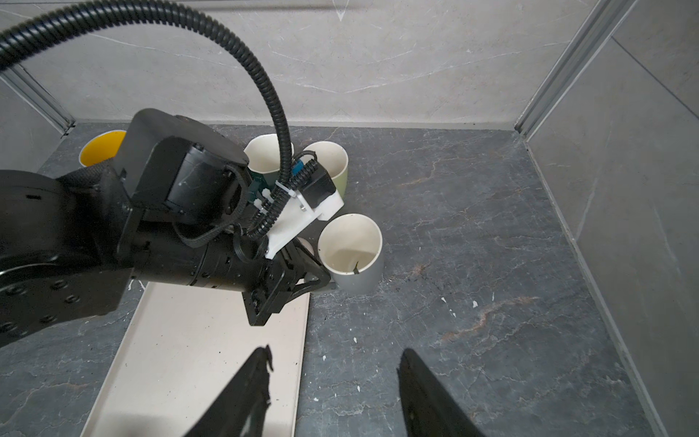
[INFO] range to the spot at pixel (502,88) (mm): 539
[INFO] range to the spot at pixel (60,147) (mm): 598
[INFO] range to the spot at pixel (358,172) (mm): 523
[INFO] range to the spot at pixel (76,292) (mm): 138
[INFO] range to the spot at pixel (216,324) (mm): 379
